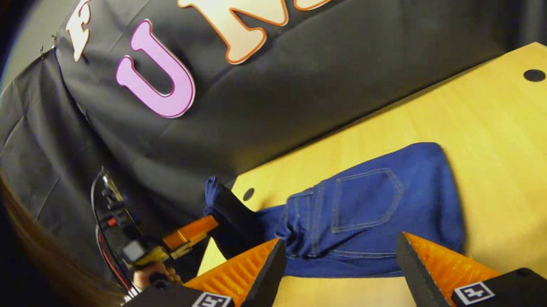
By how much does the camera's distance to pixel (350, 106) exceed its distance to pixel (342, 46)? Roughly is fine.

120 mm farther.

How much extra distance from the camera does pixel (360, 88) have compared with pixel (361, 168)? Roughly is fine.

Roughly 124 mm farther from the camera.

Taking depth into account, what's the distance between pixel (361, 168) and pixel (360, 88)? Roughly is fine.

Just about 254 mm.

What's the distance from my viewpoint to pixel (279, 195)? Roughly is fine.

It's about 621 mm away.

